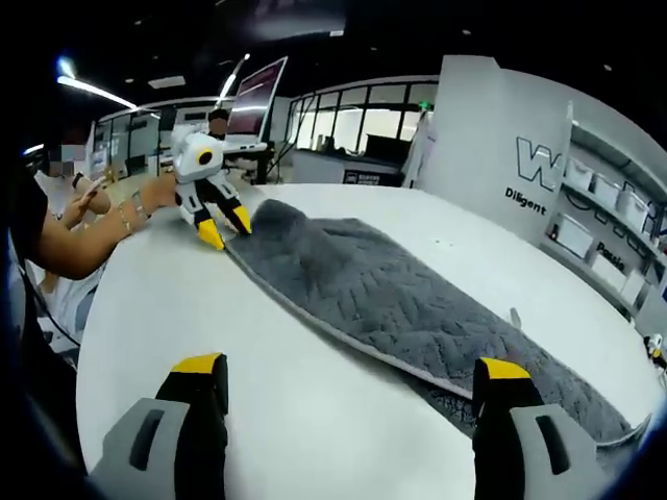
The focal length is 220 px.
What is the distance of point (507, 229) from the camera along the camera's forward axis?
201.3cm

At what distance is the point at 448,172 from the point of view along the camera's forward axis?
2327 mm

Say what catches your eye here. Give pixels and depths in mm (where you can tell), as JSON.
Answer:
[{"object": "forearm", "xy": [91, 243]}, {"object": "towel", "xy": [417, 302], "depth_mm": 235}]

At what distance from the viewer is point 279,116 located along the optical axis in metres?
5.560

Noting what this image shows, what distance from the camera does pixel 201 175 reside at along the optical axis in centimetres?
26.6

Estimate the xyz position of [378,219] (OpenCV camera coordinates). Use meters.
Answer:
(0.075, -0.093, 0.495)

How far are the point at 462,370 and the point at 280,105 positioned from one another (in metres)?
7.435

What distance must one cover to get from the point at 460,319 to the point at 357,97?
513.6cm

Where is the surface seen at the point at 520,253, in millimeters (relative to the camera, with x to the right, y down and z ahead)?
(534, -20, 522)

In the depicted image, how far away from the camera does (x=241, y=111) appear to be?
1.633 ft

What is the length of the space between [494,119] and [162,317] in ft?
9.684

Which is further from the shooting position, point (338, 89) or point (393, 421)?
point (338, 89)

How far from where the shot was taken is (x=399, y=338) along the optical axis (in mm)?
184

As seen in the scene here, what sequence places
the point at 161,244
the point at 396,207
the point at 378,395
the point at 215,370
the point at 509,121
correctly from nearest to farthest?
1. the point at 215,370
2. the point at 378,395
3. the point at 161,244
4. the point at 396,207
5. the point at 509,121

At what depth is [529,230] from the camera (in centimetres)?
178.2

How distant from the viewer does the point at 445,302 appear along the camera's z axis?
0.244 metres

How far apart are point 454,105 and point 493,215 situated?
141.5 cm

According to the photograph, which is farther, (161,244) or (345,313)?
(161,244)
